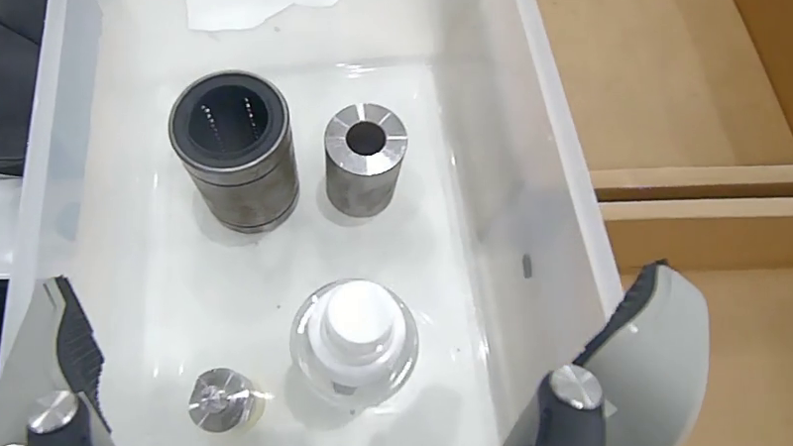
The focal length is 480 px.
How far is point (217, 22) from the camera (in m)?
0.252
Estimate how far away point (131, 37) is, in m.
0.256
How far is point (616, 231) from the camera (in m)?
0.193
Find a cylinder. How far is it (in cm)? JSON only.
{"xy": [230, 123], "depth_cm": 22.9}
